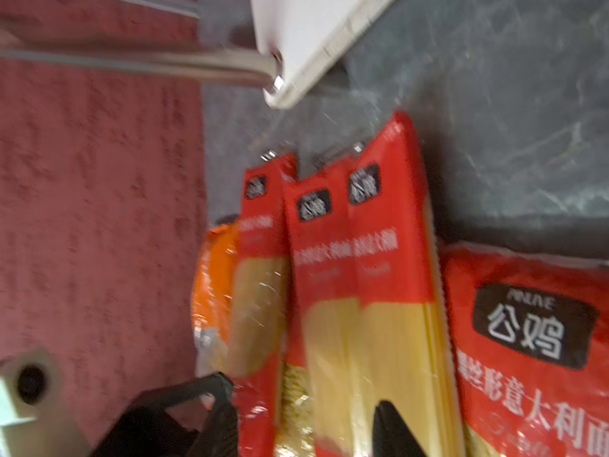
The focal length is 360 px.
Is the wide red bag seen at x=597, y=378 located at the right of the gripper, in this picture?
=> yes
